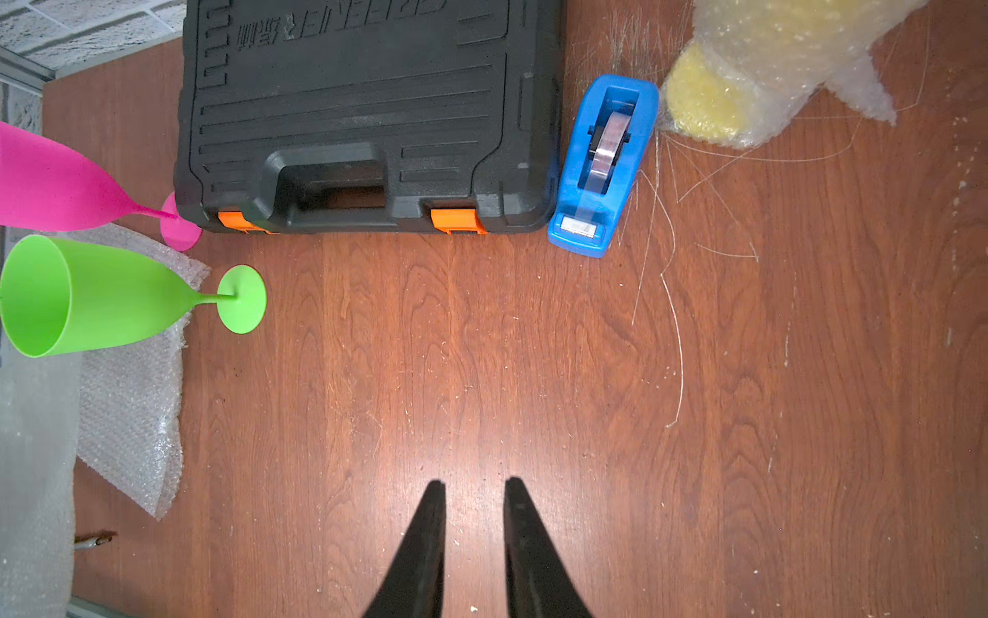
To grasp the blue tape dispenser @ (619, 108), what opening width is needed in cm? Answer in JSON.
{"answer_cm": 5.2}
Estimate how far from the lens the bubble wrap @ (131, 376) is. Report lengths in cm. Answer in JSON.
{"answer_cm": 44.4}
